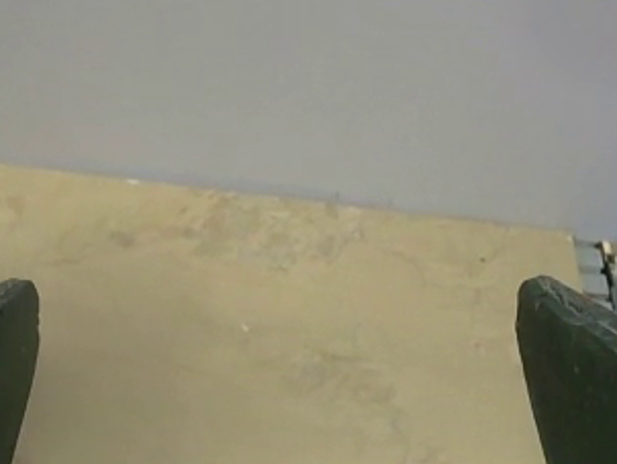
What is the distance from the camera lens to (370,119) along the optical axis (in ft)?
2.199

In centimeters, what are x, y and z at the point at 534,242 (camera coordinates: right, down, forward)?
(20.5, 0.9, 74.0)

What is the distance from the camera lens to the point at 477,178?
2.339 ft

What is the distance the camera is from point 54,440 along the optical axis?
1.882 feet

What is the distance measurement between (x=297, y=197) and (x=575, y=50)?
27.4 cm

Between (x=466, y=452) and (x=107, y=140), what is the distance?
0.399 m

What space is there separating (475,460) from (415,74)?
296 mm

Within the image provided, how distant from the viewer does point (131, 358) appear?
2.043ft

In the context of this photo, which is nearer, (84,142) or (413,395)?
(413,395)

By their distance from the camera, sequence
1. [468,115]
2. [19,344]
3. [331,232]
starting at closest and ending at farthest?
[19,344], [468,115], [331,232]

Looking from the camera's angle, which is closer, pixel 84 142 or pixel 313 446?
pixel 313 446

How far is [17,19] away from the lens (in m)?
0.617

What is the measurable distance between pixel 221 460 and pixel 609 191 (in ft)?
1.336

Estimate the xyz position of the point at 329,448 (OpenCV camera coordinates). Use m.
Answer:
(0.015, 0.158, 0.592)

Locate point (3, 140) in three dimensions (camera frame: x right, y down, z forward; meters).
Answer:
(-0.278, -0.084, 0.717)

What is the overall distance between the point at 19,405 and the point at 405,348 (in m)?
0.534

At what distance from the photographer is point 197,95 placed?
2.170 feet

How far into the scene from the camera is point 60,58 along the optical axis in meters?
0.642

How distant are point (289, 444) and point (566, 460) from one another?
1.583 feet

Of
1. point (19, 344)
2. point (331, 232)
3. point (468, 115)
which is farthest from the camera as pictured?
point (331, 232)

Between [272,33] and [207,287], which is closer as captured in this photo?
[272,33]

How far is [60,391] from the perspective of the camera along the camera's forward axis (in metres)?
0.599

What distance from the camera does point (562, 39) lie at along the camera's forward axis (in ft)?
1.958
